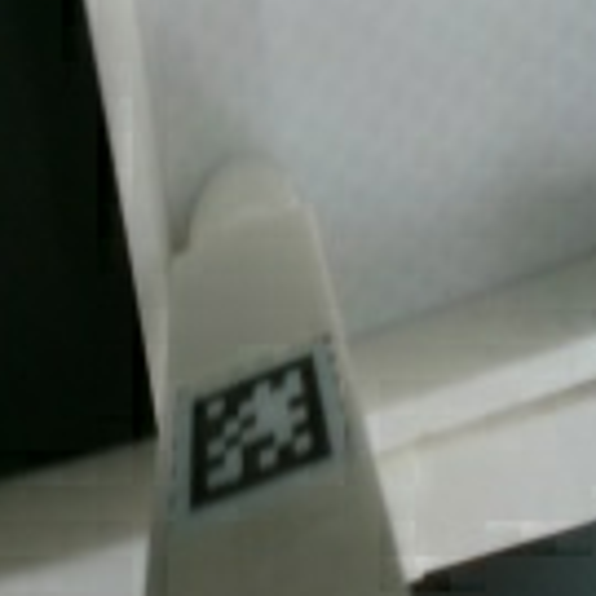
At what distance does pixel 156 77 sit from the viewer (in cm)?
17.3

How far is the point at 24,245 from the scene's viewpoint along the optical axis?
0.180m

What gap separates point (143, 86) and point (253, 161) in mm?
30

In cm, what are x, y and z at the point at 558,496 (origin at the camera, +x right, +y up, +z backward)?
(6.7, -2.9, -18.0)

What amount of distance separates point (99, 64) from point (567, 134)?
0.122 m

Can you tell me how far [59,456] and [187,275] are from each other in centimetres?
7.1

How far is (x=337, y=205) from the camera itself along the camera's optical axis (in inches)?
7.32

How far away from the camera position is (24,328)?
0.185 metres

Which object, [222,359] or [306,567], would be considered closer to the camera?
[306,567]

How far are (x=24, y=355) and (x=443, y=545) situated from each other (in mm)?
114

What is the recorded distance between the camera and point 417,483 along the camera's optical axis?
174 mm

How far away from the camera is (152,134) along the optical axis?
6.77 inches

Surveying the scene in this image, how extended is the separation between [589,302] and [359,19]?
0.073 meters

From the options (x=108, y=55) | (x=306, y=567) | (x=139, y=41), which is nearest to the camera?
(x=306, y=567)

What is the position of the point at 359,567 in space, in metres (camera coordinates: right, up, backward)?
(0.008, -0.018, -0.084)

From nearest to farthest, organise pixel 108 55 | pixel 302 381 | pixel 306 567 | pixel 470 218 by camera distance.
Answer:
pixel 306 567 < pixel 302 381 < pixel 108 55 < pixel 470 218

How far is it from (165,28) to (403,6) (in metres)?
0.060

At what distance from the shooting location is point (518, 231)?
0.194m

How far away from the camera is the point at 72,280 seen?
0.183 metres

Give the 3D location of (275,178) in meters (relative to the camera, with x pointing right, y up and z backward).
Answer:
(-0.006, 0.017, -0.178)

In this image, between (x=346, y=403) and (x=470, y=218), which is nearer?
(x=346, y=403)

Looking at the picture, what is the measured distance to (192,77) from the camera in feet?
0.572

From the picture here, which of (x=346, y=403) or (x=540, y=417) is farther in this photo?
(x=540, y=417)
